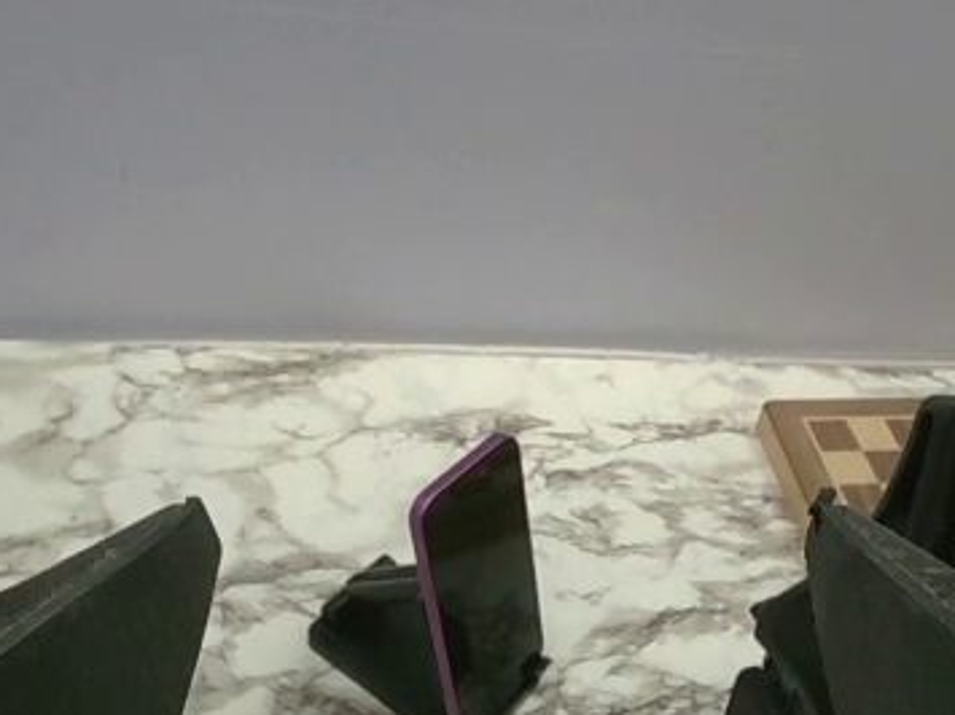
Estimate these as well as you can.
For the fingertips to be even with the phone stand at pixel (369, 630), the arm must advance 0.19m.
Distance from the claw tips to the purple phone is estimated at 0.33m.
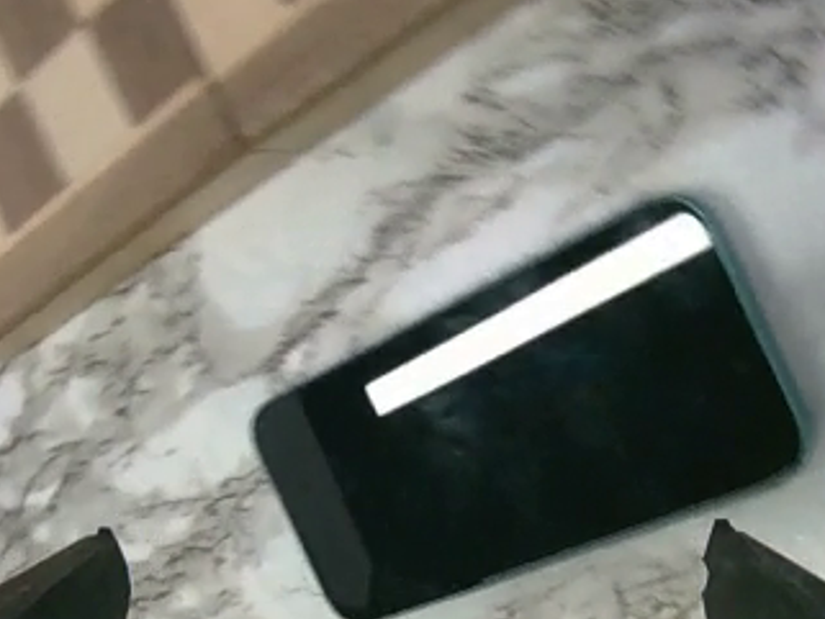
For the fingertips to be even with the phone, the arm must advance 0.08m.
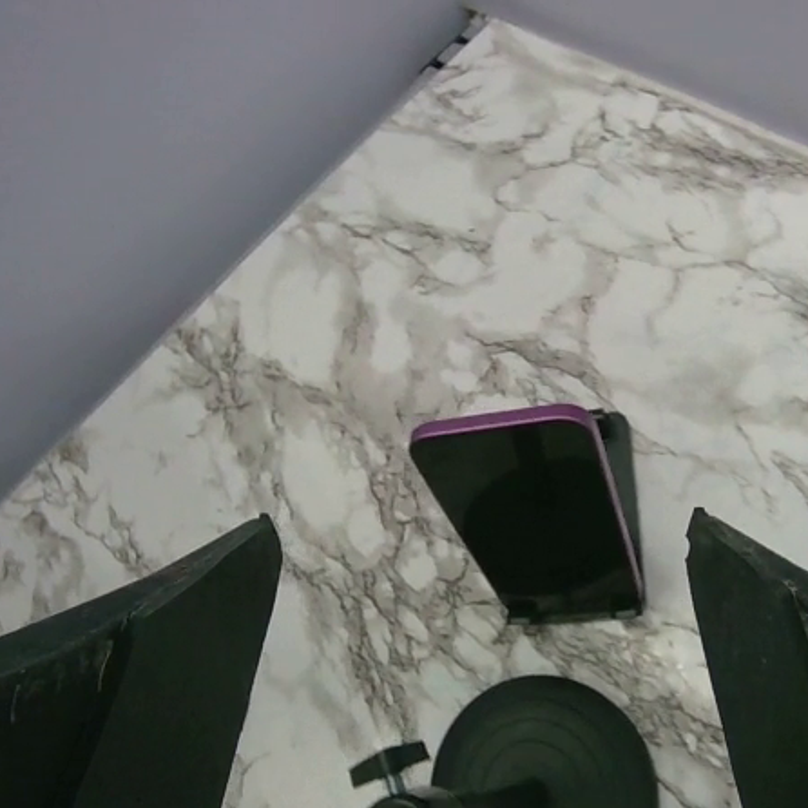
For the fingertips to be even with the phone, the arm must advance 0.09m.
